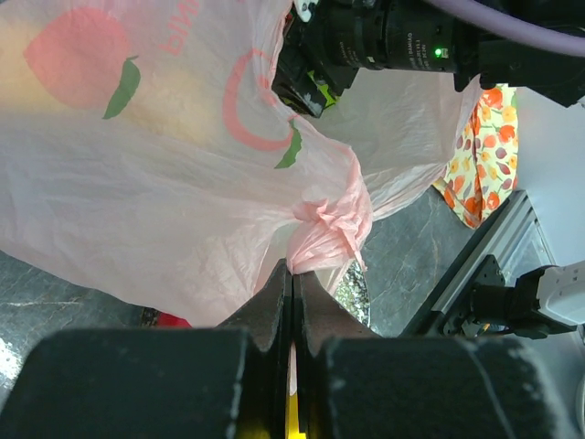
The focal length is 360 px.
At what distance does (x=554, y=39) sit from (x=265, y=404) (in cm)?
21.8

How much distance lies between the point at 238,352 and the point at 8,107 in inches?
12.81

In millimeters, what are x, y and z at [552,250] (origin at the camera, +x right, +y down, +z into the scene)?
(568, 66, 789)

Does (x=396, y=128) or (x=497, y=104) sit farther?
(x=497, y=104)

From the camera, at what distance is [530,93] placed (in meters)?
0.648

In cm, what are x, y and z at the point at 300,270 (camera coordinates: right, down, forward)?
(0.1, 1.8, 12.8)

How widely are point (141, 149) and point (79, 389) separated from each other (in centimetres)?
27.6

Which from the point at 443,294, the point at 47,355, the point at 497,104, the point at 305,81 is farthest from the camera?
the point at 497,104

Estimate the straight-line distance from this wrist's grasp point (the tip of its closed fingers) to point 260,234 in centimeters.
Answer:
10.3

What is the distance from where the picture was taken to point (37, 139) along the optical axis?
10.78 inches

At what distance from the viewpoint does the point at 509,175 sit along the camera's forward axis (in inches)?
25.76

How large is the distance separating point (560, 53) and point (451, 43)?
2.40 inches

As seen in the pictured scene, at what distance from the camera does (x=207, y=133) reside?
0.262 m

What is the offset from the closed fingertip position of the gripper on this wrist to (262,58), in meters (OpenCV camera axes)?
(-0.021, -0.126, 0.086)

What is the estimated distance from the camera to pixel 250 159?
245 mm

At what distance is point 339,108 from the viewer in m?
0.395

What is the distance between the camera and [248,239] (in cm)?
25.2

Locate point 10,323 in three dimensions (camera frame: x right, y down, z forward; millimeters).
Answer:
(-220, 79, 271)

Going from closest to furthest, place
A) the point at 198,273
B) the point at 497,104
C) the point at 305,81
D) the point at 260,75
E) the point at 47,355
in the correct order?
the point at 47,355, the point at 260,75, the point at 198,273, the point at 305,81, the point at 497,104

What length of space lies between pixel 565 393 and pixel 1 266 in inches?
39.74

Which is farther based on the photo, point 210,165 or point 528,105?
point 528,105

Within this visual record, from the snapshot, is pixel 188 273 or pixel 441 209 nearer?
pixel 188 273

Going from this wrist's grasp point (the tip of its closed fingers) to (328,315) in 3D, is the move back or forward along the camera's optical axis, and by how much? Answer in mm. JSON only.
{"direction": "back", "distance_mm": 61}

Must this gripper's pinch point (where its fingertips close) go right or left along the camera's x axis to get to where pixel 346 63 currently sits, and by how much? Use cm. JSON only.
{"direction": "right", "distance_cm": 4.1}

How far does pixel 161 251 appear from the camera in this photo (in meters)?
0.271

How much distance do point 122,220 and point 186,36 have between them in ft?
0.481

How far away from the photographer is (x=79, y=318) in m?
0.296
